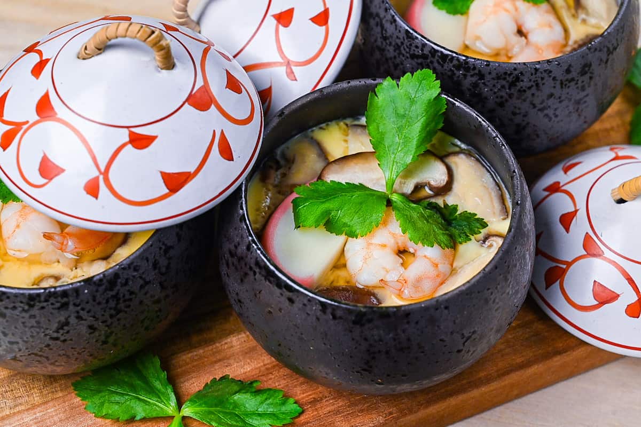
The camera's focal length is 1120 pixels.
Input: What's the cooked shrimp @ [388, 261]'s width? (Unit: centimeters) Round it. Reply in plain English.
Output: Around 3 centimeters, I'd say.
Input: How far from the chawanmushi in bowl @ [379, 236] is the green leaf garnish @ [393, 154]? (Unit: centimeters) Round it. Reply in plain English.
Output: Close to 3 centimeters.
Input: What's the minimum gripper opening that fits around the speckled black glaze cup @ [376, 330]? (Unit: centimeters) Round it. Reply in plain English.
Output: 9 centimeters, roughly.
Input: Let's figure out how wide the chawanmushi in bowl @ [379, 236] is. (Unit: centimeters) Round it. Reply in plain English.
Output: Looks like 10 centimeters.
